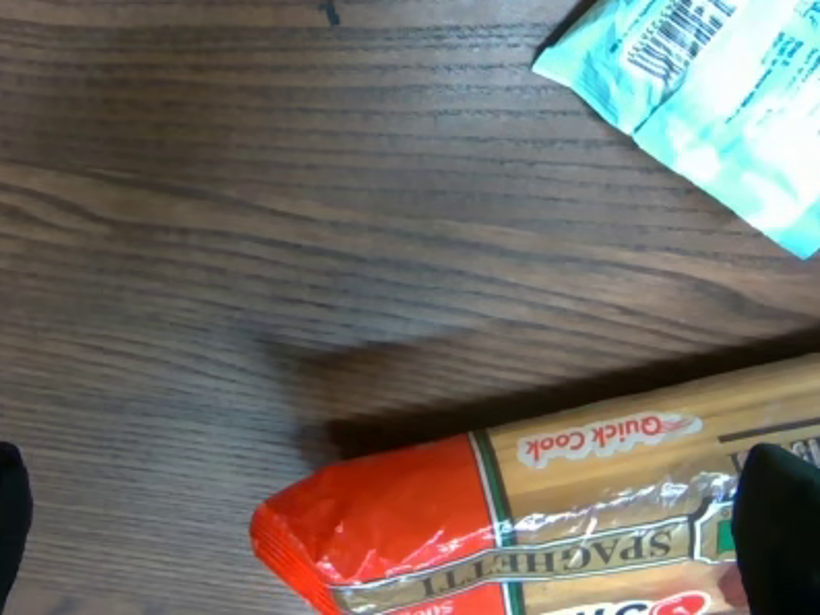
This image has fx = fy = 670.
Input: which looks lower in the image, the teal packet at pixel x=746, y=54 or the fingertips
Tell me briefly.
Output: In the image, the fingertips appear lower than the teal packet at pixel x=746, y=54.
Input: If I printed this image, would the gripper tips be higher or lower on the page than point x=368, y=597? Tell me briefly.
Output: In the image, the gripper tips appear higher than point x=368, y=597.
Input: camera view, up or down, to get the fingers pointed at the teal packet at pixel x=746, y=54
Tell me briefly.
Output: Shift up.
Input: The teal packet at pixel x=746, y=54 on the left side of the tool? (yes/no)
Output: No.
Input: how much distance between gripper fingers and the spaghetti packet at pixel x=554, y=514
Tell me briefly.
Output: 10.8 centimeters.
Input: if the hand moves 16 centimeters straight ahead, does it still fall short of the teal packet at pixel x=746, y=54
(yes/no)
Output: No.
